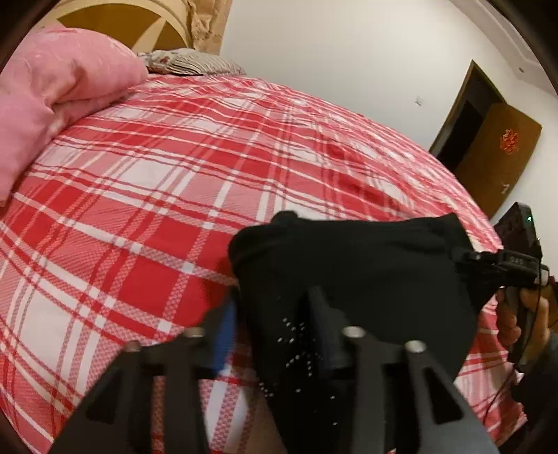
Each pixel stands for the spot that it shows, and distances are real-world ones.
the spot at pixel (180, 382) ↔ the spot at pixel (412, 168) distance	759 millimetres
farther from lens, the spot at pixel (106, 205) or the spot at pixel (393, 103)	the spot at pixel (393, 103)
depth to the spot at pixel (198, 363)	62 millimetres
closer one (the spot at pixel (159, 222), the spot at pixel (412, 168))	the spot at pixel (159, 222)
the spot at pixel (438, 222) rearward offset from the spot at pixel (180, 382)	151 millimetres
